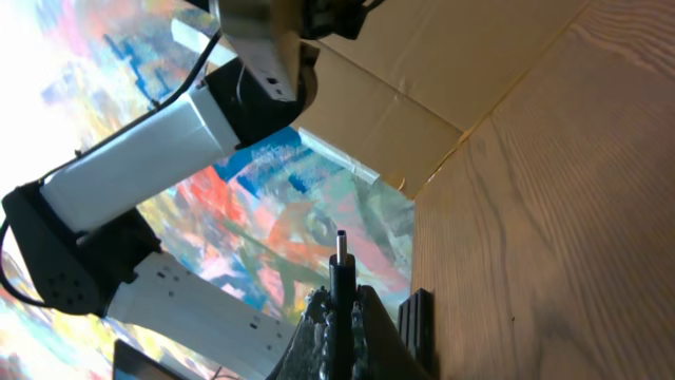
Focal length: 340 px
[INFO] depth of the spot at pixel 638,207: 296 mm.
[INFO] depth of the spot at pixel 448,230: 602 mm.
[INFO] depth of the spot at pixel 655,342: 234 mm.
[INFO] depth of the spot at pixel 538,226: 399 mm.
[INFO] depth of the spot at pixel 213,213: 1103 mm.
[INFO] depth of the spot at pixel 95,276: 294 mm.
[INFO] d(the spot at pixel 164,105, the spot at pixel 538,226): 408 mm.
